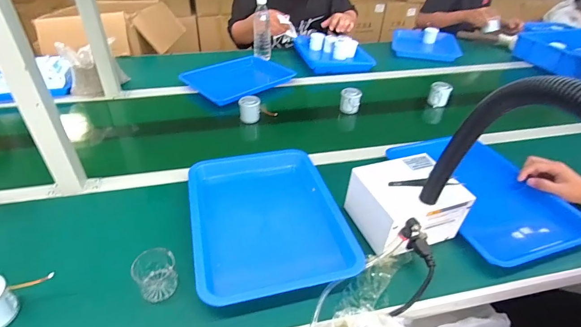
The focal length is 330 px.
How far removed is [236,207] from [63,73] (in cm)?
81.7

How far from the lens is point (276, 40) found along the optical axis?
1.497 metres

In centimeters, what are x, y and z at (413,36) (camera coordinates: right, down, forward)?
(58.2, -60.5, 158.2)

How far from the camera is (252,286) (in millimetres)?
526

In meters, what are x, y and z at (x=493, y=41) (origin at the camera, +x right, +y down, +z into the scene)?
(0.890, -0.538, 1.488)

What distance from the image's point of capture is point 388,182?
0.563 m

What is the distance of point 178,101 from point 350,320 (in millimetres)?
858

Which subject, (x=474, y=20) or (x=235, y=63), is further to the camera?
(x=474, y=20)

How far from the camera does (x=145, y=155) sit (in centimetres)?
115.2

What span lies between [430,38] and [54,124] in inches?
58.55

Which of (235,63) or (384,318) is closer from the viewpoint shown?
(384,318)

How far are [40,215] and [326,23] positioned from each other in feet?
3.820

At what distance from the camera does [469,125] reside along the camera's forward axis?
0.434m

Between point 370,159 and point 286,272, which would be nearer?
point 286,272

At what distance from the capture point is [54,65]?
0.975 m

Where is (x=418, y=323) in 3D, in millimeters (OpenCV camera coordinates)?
(251, 315, 674)

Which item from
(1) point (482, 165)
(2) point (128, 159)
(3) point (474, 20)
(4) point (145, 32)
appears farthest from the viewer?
(3) point (474, 20)

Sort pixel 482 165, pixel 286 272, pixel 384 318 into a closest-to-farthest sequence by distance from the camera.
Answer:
pixel 384 318, pixel 286 272, pixel 482 165

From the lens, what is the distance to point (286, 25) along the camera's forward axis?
1311 mm

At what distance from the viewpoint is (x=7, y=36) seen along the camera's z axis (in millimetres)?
456

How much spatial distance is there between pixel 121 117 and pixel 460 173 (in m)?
1.001

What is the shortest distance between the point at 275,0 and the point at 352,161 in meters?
0.991

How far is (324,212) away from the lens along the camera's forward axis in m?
0.629
